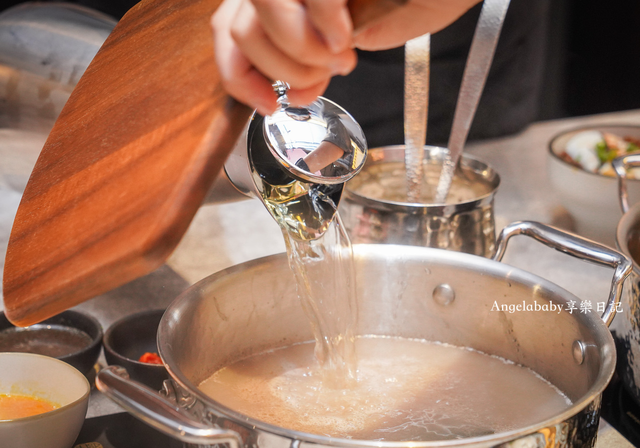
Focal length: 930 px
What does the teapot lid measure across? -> 2.3 in.
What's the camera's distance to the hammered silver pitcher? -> 24.8 in.
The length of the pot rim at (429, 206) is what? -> 4.2 in.
